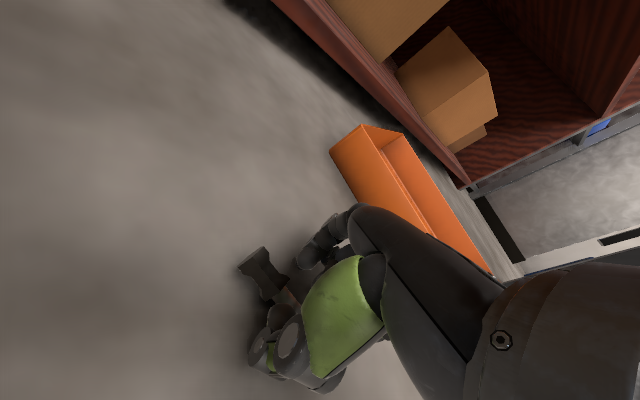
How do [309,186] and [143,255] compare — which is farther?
[309,186]

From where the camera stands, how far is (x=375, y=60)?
0.65m

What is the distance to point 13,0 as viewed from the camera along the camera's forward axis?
0.436 feet

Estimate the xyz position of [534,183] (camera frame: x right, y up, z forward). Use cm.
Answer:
(143.6, 11.0, 161.5)

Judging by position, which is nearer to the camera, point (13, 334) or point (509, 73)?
point (13, 334)

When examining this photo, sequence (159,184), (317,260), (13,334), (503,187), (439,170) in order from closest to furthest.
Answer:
(13,334) < (159,184) < (317,260) < (439,170) < (503,187)

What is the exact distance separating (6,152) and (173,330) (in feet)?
0.34

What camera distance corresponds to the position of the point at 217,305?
0.13 meters

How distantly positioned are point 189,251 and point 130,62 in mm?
143

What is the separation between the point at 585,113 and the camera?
3.539 ft

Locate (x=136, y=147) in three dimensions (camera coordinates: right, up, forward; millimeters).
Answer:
(-109, 31, 143)

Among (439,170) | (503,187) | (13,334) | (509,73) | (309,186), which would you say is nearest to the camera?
(13,334)

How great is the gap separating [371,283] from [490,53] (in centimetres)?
179.2

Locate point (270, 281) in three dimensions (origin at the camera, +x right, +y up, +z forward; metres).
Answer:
(-0.030, -0.049, 0.145)

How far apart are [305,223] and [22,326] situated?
0.17 meters

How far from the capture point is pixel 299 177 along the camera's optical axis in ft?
0.83

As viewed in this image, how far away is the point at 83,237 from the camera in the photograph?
106 millimetres

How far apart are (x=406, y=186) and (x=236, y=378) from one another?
482 mm

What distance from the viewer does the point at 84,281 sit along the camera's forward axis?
0.10 metres

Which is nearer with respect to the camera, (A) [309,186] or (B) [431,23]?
(A) [309,186]

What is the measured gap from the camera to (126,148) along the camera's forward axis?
0.454ft

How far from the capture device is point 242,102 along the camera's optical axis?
0.24 m

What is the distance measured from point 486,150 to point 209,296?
1.55m
